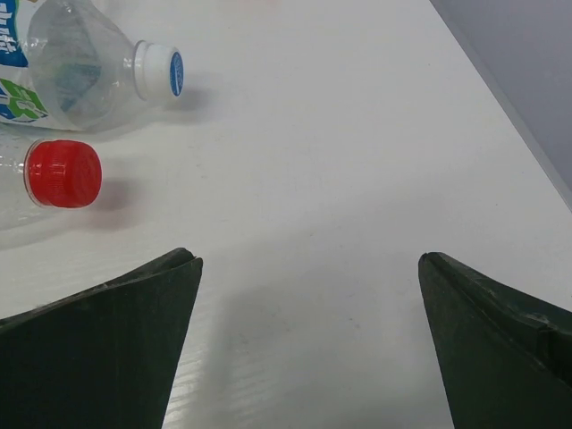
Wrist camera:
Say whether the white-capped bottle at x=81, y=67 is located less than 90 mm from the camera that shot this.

no

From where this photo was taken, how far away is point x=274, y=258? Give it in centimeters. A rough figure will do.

21 cm.

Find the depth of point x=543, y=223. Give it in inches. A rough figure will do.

Approximately 9 in.

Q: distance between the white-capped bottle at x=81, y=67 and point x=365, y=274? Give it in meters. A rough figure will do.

Looks like 0.18 m.

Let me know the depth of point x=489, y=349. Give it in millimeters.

Somewhere near 89 mm.

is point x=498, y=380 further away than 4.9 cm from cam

yes

